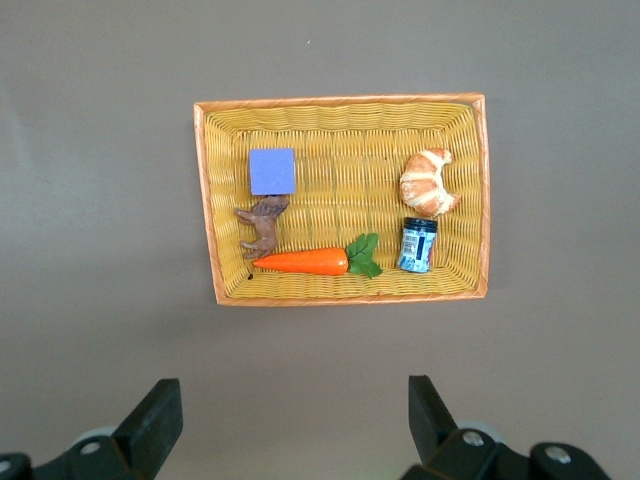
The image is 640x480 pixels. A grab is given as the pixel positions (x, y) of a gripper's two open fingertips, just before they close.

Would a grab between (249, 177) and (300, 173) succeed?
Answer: Yes

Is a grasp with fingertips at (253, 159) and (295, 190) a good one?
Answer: No

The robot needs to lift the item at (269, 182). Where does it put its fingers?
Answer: [[246, 172], [302, 171]]

